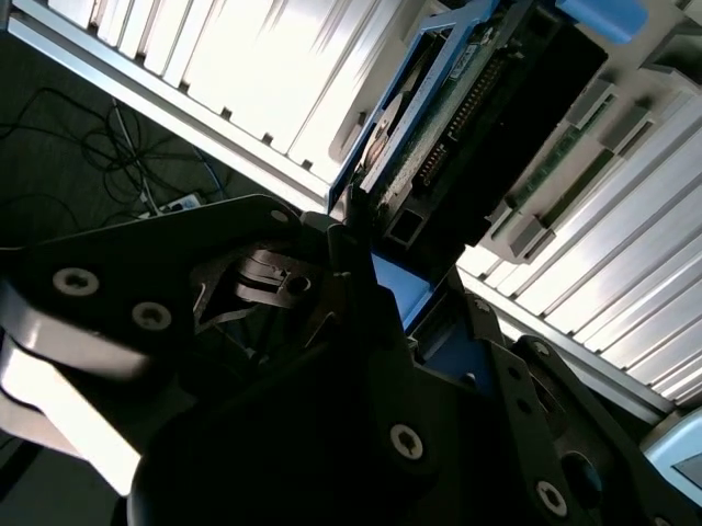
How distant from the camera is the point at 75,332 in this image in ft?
0.208

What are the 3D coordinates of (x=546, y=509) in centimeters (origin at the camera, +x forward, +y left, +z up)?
(6.5, -3.0, -3.8)

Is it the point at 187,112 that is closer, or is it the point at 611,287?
the point at 187,112

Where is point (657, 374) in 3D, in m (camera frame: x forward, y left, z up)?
(0.461, -0.331, -0.121)

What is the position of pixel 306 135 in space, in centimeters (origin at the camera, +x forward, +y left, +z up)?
(36.8, 3.7, 10.7)

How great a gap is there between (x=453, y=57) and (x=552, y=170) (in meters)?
0.233

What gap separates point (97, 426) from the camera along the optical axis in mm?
65

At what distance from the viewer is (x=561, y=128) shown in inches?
13.41

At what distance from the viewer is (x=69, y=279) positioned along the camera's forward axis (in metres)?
0.070

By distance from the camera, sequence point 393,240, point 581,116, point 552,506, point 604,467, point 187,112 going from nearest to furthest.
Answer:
point 552,506 < point 604,467 < point 393,240 < point 581,116 < point 187,112

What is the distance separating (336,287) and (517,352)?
0.194 feet

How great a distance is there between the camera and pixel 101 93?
1186 millimetres

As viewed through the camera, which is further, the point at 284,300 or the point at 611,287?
the point at 611,287

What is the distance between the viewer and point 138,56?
1.151 feet

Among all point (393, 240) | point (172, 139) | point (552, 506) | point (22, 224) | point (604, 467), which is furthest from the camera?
point (22, 224)

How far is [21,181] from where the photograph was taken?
4.359 feet

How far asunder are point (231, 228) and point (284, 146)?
29.2 cm

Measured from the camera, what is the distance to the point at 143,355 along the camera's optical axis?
65 millimetres

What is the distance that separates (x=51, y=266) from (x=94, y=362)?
1.8cm

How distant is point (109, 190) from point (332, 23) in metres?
1.238

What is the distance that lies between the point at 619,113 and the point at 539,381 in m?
0.300

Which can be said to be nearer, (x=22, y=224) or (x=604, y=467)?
(x=604, y=467)

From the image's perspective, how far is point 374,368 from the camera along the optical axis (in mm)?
77
